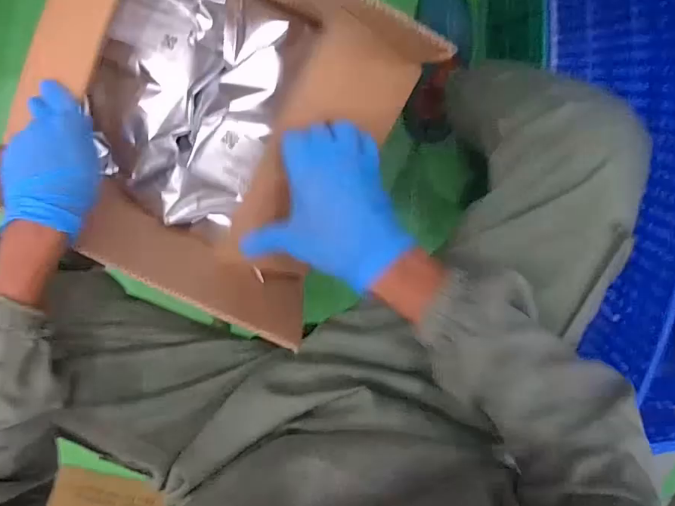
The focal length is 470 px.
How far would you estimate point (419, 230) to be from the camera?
802 mm

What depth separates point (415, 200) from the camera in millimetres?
797

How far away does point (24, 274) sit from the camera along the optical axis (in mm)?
272

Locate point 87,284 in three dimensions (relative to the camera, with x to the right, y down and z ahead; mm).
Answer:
(-225, 28, 376)

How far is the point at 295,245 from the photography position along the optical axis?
0.364m

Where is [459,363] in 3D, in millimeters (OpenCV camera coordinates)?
(88, 74, 311)

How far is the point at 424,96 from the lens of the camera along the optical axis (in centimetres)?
74.3

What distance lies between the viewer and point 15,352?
0.249m

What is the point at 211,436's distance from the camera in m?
0.381

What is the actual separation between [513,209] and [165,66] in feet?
1.144

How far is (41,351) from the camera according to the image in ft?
0.874

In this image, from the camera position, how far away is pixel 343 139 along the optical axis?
1.197 feet

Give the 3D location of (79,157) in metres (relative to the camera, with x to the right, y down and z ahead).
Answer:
(-0.187, -0.075, 0.301)
